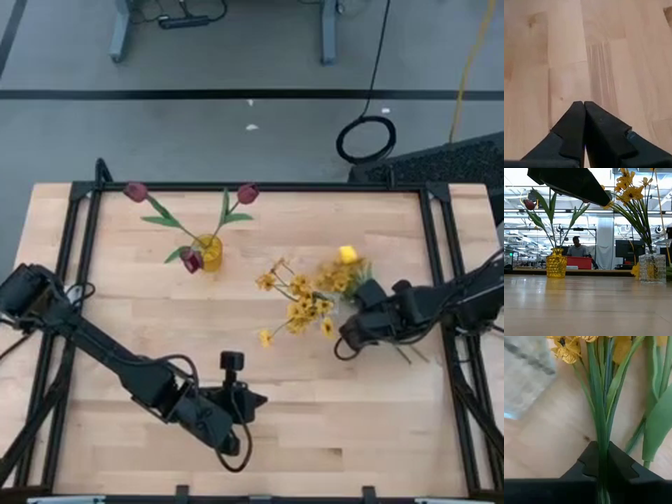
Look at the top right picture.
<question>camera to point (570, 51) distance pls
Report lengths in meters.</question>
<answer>Roughly 0.273 m</answer>
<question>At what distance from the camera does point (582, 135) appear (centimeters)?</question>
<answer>Roughly 7.4 cm</answer>
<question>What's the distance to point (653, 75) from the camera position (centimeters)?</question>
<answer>Roughly 23.6 cm</answer>
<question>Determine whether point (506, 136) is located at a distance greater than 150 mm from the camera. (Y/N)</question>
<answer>Y</answer>
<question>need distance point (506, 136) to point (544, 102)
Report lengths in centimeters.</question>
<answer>Roughly 5.3 cm</answer>
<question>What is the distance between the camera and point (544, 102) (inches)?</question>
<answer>Roughly 9.6 in</answer>
